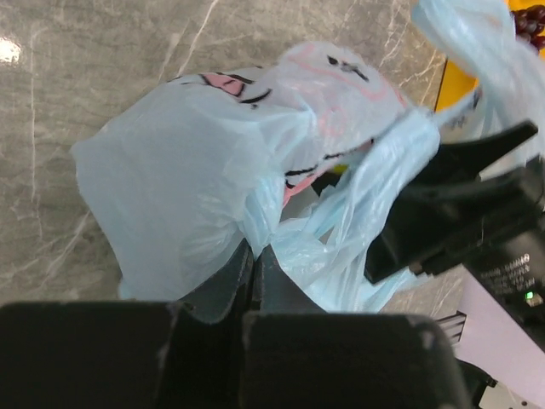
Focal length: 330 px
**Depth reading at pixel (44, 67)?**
18.8 cm

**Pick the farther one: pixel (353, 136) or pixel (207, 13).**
pixel (207, 13)

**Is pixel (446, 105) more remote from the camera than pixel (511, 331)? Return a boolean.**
false

